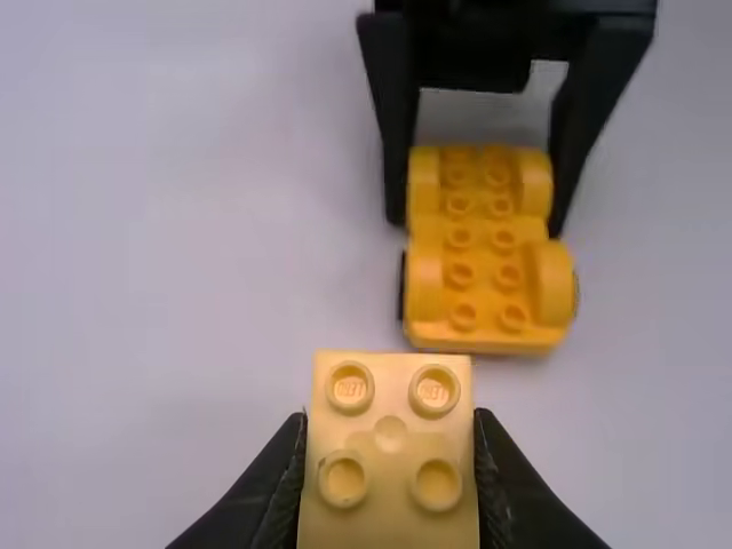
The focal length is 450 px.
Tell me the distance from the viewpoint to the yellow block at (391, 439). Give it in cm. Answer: The yellow block at (391, 439) is at a depth of 8.7cm.
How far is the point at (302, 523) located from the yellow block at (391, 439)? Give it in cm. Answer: The 3D distance between the point at (302, 523) and the yellow block at (391, 439) comes to 2.2cm.
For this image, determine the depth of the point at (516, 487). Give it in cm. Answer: The distance between the lens and the point at (516, 487) is 6.3cm.
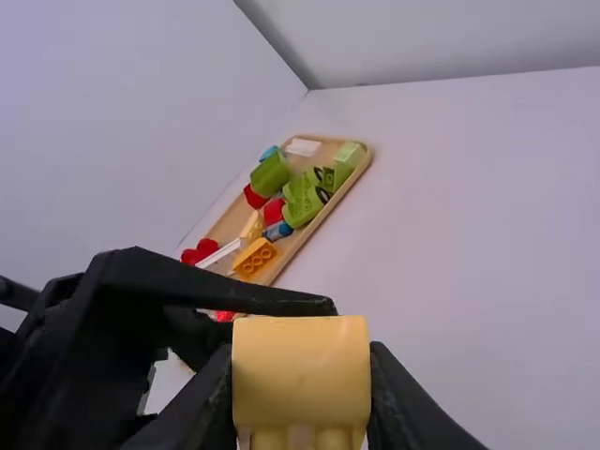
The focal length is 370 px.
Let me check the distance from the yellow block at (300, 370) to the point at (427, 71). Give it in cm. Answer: The Euclidean distance from the yellow block at (300, 370) to the point at (427, 71) measures 55.8cm.
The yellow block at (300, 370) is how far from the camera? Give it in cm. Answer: The z-distance from the camera to the yellow block at (300, 370) is 8.1cm.
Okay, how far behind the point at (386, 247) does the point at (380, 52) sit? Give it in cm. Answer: Behind the point at (386, 247), at a greater camera distance, sits the point at (380, 52), by 21.4cm.
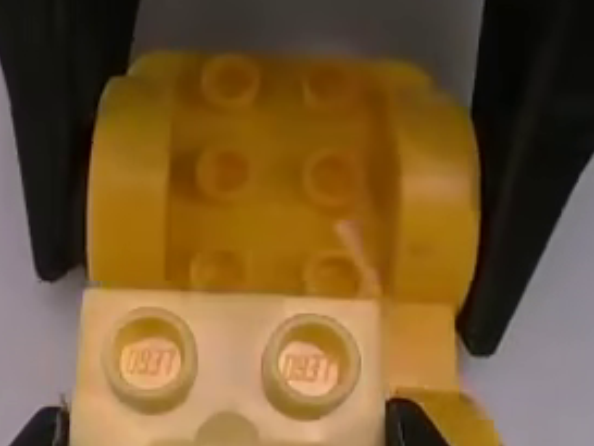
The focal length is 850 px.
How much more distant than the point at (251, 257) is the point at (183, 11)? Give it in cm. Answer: The depth offset of the point at (183, 11) relative to the point at (251, 257) is 4.2cm.
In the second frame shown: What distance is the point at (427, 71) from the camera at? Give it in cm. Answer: The point at (427, 71) is at a depth of 53.6cm.
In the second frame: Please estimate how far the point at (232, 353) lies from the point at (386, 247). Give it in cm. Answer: The distance separating the point at (232, 353) and the point at (386, 247) is roughly 29.9cm.
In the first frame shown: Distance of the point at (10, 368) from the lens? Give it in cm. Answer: The estimated depth of the point at (10, 368) from the camera is 17.0cm.
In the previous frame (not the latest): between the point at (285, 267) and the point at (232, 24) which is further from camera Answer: Between the point at (285, 267) and the point at (232, 24), the more distant from the lens is the point at (232, 24).
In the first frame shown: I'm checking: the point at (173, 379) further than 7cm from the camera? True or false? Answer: True.
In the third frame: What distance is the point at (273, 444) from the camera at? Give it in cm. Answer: The distance from the camera to the point at (273, 444) is 8.9cm.
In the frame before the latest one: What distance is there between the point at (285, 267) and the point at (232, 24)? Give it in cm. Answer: The distance from the point at (285, 267) to the point at (232, 24) is 53.4cm.
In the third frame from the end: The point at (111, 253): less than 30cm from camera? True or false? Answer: True.
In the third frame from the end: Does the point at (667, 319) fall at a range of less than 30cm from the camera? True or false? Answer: True.
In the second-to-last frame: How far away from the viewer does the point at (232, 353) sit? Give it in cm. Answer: The point at (232, 353) is at a depth of 8.6cm.
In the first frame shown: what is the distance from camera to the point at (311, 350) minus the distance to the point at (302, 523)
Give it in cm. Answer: With the point at (302, 523) set to zero depth, the point at (311, 350) sits at 9.0cm.
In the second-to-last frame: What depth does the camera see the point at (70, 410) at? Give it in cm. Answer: In camera coordinates, the point at (70, 410) has a depth of 10.3cm.
